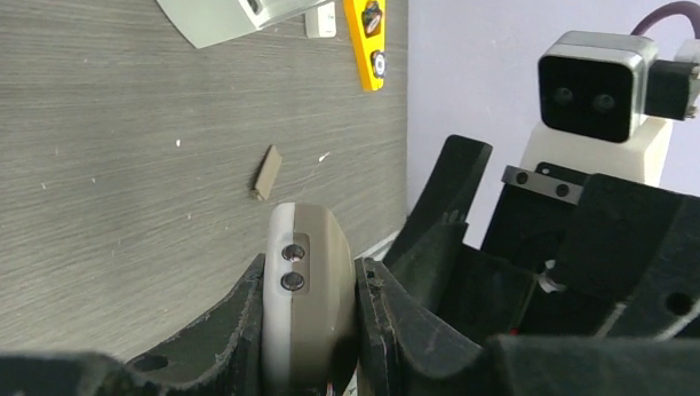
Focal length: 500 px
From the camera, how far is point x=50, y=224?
Point x=50, y=224 sits 11.9 in from the camera.
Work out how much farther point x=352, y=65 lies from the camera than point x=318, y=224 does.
The depth gap between point x=318, y=224 and the farther point x=352, y=65 is 20.9 in.
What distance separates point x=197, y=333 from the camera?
Seen from the camera, point x=197, y=333 lies at a depth of 3.4 in.
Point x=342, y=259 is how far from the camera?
Seen from the camera, point x=342, y=259 lies at a depth of 4.6 in.
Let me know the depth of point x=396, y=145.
Point x=396, y=145 has a depth from the camera of 31.8 in.
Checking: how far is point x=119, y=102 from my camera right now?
The range from the camera to point x=119, y=102 is 13.4 in.
